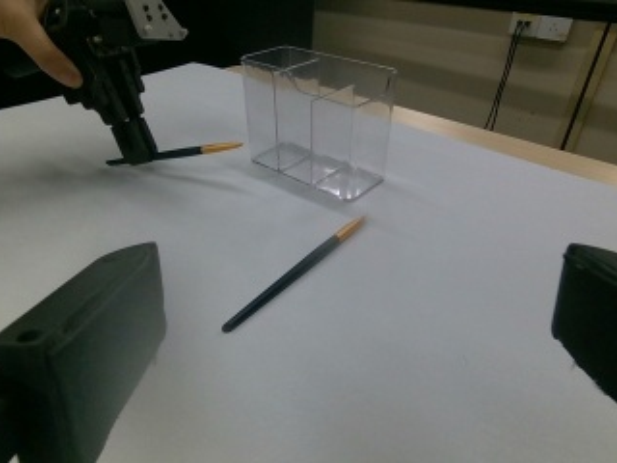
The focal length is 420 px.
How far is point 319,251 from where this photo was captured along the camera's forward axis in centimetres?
29.7

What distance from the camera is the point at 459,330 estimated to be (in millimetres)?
243

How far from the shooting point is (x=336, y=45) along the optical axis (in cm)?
174.0

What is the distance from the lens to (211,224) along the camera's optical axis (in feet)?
1.090

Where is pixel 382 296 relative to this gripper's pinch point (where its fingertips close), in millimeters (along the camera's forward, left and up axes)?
(154, -36, -33)

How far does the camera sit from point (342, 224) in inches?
13.02

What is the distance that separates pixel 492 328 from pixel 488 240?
89 millimetres

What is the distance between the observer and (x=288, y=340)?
0.239 m

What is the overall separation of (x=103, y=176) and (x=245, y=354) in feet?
0.845

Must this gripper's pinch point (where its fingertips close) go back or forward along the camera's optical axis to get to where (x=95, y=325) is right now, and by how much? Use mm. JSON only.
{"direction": "back", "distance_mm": 46}

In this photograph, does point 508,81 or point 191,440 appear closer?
point 191,440

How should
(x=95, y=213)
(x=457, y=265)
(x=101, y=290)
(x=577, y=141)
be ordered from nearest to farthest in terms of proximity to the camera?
(x=101, y=290), (x=457, y=265), (x=95, y=213), (x=577, y=141)

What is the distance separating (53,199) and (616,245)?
45.4 centimetres

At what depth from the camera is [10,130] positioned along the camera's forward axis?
0.485 metres

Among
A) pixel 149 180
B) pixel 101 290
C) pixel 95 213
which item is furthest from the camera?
pixel 149 180

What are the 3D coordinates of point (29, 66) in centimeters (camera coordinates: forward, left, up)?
(35.5, 23.5, 13.9)

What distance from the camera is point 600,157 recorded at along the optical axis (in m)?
1.344

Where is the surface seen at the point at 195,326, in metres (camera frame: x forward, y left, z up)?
(0.248, 0.066, -0.056)

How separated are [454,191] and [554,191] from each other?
0.090m

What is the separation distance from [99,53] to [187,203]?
0.446 ft

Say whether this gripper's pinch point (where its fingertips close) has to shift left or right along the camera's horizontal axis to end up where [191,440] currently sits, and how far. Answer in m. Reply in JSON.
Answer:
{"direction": "left", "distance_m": 0.065}

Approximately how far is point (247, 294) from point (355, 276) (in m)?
0.072

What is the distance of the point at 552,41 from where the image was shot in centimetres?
125.4

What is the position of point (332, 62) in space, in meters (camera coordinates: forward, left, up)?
(0.370, -0.022, 0.150)

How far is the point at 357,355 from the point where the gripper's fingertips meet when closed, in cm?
13.3

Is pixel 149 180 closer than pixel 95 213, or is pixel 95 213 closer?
pixel 95 213

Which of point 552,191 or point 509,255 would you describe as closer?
point 509,255
